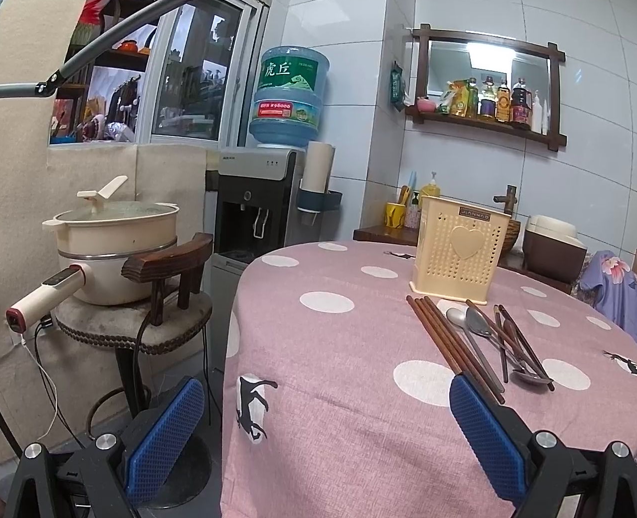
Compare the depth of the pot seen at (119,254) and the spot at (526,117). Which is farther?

That would be the spot at (526,117).

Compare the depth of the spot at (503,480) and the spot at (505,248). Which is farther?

That would be the spot at (505,248).

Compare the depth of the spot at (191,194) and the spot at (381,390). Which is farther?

That would be the spot at (191,194).

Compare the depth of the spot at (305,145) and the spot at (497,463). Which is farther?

That would be the spot at (305,145).

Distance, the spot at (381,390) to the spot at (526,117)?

It's about 131.9 centimetres.

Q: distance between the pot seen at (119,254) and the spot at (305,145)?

Just about 79.9 centimetres.

